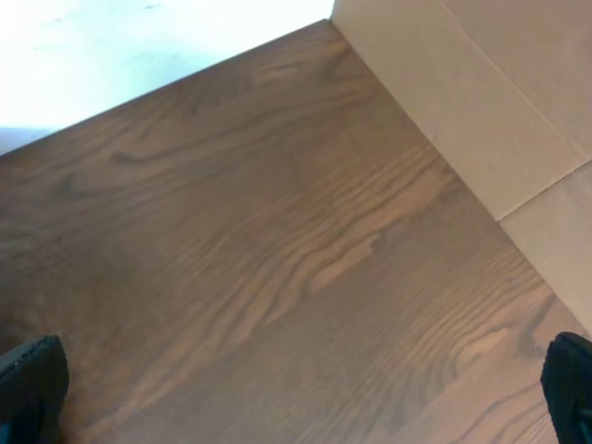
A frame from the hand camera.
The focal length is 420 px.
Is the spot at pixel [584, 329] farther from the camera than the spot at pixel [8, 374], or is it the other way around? the spot at pixel [584, 329]
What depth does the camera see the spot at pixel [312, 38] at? 652 mm
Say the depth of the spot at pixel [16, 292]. 479 mm
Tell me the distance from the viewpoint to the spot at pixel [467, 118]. 523 mm
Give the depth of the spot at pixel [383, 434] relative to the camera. 464 mm
